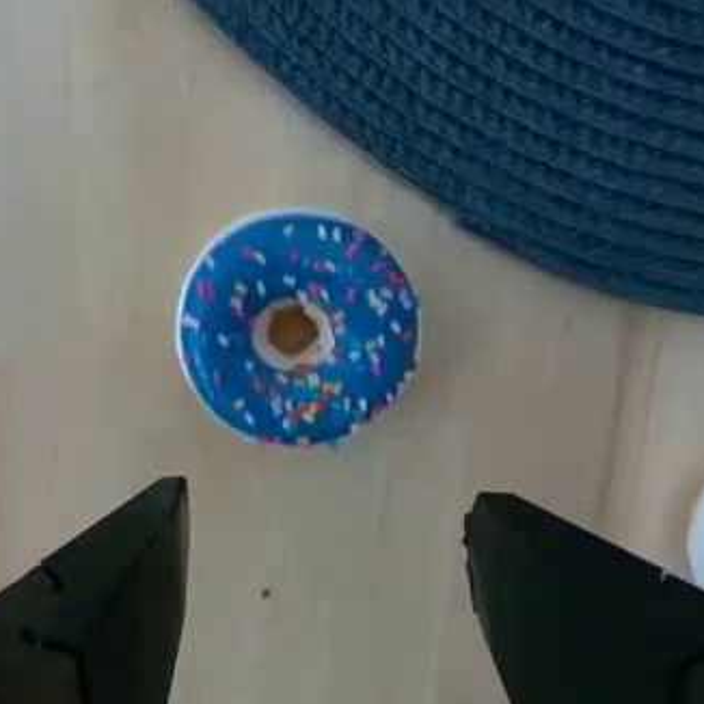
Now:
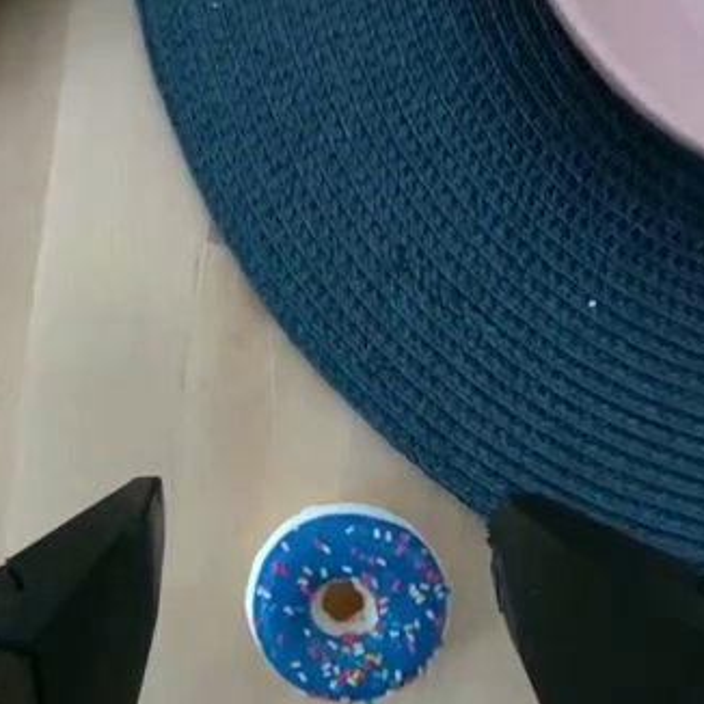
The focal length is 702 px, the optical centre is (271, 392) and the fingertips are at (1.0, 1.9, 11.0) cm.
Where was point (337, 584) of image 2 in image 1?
[283, 309]
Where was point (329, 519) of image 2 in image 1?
[263, 223]
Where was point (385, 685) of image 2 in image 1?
[348, 418]
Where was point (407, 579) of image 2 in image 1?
[364, 285]
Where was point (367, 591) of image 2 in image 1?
[319, 311]
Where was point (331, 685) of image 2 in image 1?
[284, 425]
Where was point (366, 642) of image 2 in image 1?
[321, 371]
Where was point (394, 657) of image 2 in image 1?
[356, 384]
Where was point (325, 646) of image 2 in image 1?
[273, 381]
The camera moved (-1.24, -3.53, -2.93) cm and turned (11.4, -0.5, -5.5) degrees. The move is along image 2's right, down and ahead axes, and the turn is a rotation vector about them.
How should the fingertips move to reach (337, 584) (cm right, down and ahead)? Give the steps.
In image 1: (283, 309)
Lens distortion: small
Corrected for the turn = (283, 309) rotated by (-11.4, 0.5, 5.5) degrees = (290, 451)
Parallax in y = 451 - 584 = -133 px
Pixels from centre = 451 - 392 = 59 px
Depth = (focal length * move down - pixels from centre * move ahead) / parallax = (702 * (-3.53) - 59 * (-2.93)) / (-133) = (-2478.06 - (-172.87)) / (-133) = -2305.19 / (-133) = 17.3 cm
Right of the camera = (x - centre x) * depth / focal length = (337 - 271) * 17.3 / 702 = 1.6 cm
Down from the camera = (y - centre y) * depth / focal length = (584 - 392) * 17.3 / 702 = 4.7 cm
From the fingertips = (right, down, depth) - fingertips = (1.6, 4.7, 17.3) - (1.0, 1.9, 11.0) = (0.6, 2.8, 6.3) cm
Would closing now pinch that exact spot? no
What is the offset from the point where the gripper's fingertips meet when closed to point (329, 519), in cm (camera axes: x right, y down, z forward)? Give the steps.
In image 1: (263, 223)
Lens distortion: small
Corrected for the turn = (263, 223) rotated by (-11.4, 0.5, 5.5) degrees = (278, 366)
Parallax in y = 366 - 519 = -153 px
Pixels from centre = 366 - 392 = -26 px
Depth = (focal length * move down - pixels from centre * move ahead) / parallax = (702 * (-3.53) - (-26) * (-2.93)) / (-153) = (-2478.06 - 76.18) / (-153) = -2554.24 / (-153) = 16.7 cm
Right of the camera = (x - centre x) * depth / focal length = (329 - 271) * 16.7 / 702 = 1.4 cm
Down from the camera = (y - centre y) * depth / focal length = (519 - 392) * 16.7 / 702 = 3.0 cm
From the fingertips = (right, down, depth) - fingertips = (1.4, 3.0, 16.7) - (1.0, 1.9, 11.0) = (0.4, 1.1, 5.7) cm
Would closing now pinch that exact spot? no
